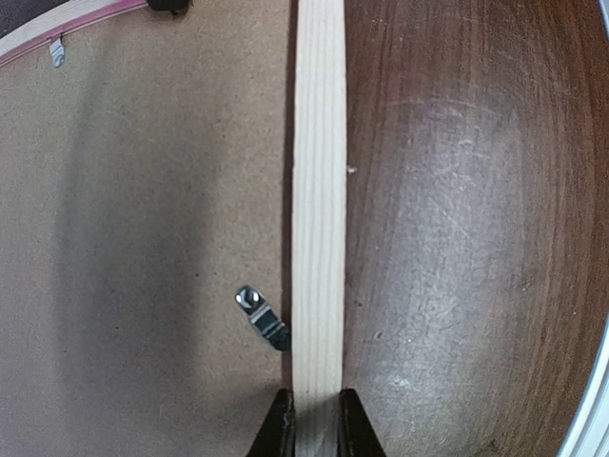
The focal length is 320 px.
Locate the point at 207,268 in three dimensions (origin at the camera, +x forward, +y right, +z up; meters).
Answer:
(0.099, -0.034, -0.010)

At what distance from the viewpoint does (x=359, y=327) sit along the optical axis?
0.12 m

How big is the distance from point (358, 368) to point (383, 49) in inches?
5.23

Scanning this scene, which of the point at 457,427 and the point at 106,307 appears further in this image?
the point at 457,427

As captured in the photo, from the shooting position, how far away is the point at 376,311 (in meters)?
0.12

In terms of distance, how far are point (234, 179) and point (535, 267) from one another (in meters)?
0.13

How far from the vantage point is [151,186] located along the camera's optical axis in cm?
10.0

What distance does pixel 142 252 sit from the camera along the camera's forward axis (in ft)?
0.33

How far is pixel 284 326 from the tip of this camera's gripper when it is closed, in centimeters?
2.8

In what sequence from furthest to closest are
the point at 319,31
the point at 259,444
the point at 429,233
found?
1. the point at 429,233
2. the point at 319,31
3. the point at 259,444

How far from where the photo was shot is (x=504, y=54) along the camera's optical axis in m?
0.12

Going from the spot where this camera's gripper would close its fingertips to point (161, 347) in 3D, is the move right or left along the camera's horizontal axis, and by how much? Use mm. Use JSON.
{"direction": "left", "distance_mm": 55}

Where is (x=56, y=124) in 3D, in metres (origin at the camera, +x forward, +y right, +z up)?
(0.097, -0.106, 0.047)

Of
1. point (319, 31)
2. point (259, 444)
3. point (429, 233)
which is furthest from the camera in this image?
point (429, 233)

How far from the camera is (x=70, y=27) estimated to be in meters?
0.09

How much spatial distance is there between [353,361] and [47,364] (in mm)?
140

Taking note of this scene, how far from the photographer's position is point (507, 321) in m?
0.12

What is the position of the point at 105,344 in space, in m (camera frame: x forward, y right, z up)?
(0.102, -0.081, -0.041)

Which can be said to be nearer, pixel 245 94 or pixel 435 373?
pixel 245 94

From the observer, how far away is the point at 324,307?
0.294 ft

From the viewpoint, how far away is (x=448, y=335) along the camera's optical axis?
12.1 cm

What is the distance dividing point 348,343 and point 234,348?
0.151 ft

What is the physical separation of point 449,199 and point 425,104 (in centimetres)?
4.0

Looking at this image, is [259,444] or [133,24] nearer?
[259,444]

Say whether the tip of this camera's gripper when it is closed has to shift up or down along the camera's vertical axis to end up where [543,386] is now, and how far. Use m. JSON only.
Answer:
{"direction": "down", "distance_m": 0.022}

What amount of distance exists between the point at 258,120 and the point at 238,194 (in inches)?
1.00

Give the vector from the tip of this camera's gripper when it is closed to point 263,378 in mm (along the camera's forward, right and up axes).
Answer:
(7, -18, 6)
